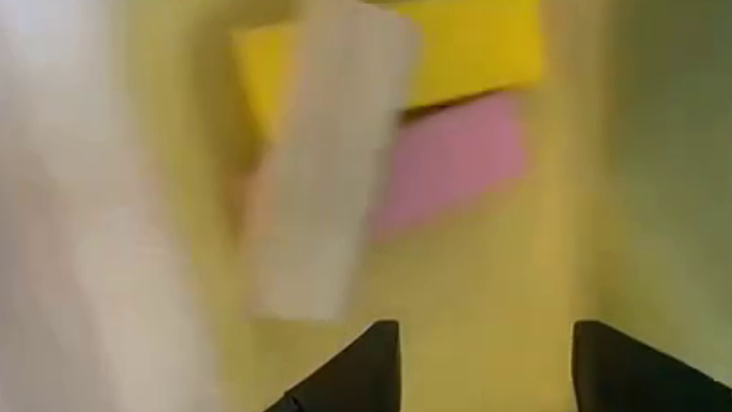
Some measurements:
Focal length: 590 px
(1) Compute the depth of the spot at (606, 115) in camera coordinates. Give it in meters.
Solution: Roughly 0.179 m from the viewpoint.
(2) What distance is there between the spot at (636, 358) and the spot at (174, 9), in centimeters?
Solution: I'd say 12.1 cm.
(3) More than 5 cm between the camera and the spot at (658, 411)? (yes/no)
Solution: Yes
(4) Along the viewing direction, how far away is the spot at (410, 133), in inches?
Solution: Roughly 6.0 in.
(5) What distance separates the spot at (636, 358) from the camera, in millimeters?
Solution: 79 mm.
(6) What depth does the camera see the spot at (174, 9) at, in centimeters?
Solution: 14.0 cm.
